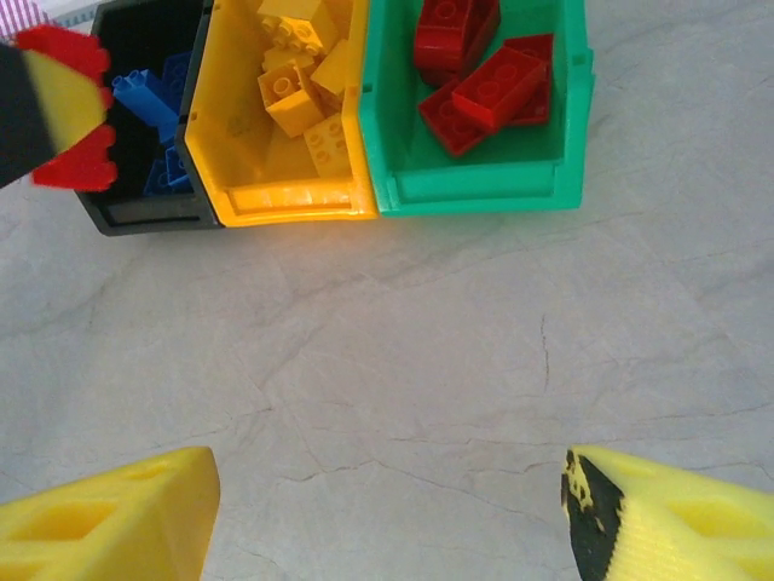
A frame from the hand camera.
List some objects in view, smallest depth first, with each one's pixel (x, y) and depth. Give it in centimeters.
1. green plastic bin: [539, 167]; 26.2 cm
2. red toy brick: [496, 91]; 28.1 cm
3. red toy brick: [537, 110]; 29.4 cm
4. red toy brick: [443, 35]; 30.2 cm
5. red toy brick: [450, 126]; 31.0 cm
6. red toy brick: [425, 73]; 33.0 cm
7. yellow toy brick: [289, 96]; 33.4 cm
8. yellow toy brick: [329, 78]; 34.1 cm
9. yellow toy brick: [325, 142]; 34.4 cm
10. blue toy brick: [143, 93]; 35.3 cm
11. blue toy brick: [178, 178]; 35.8 cm
12. yellow plastic bin: [249, 168]; 35.9 cm
13. yellow toy brick: [276, 57]; 36.2 cm
14. blue toy brick: [157, 184]; 38.8 cm
15. blue toy brick: [175, 68]; 41.5 cm

